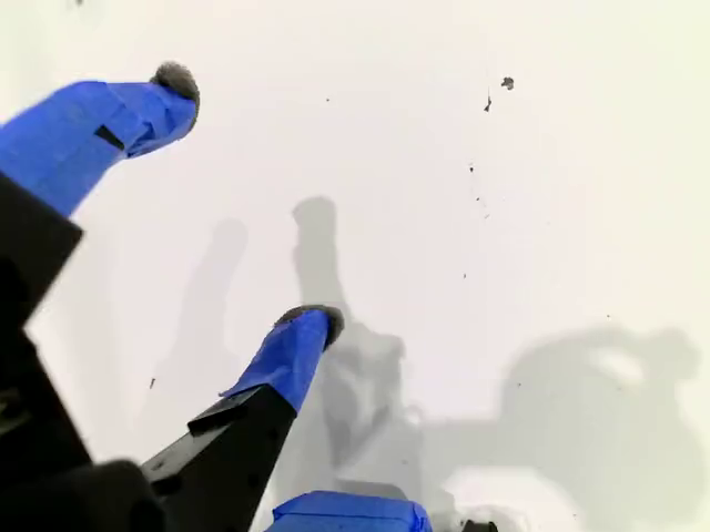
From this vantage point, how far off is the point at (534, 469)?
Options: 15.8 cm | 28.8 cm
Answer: 15.8 cm
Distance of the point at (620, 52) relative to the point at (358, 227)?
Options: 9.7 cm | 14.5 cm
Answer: 9.7 cm
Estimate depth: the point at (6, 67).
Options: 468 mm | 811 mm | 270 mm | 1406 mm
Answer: 270 mm
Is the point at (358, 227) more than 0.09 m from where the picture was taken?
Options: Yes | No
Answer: Yes
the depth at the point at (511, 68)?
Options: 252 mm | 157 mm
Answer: 157 mm
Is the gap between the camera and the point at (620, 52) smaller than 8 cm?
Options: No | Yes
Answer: No
